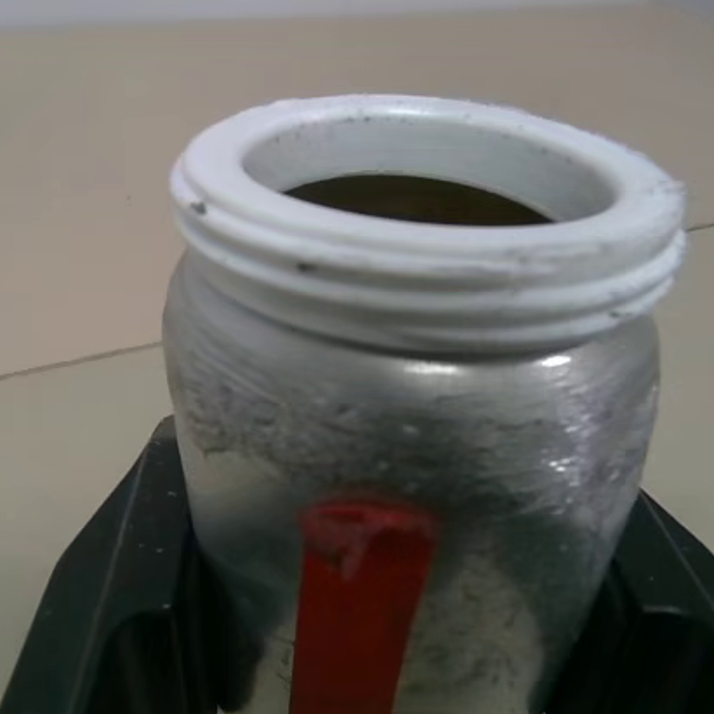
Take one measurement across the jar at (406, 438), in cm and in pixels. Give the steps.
Actual size ~ 4.2 cm
Endpoints: (175, 427), (647, 451)
Apparent size = sqrt((647 - 175)**2 + (451 - 427)**2) = 473 px
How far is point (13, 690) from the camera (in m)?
0.05
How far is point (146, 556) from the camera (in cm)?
6.2
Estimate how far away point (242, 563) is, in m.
0.06
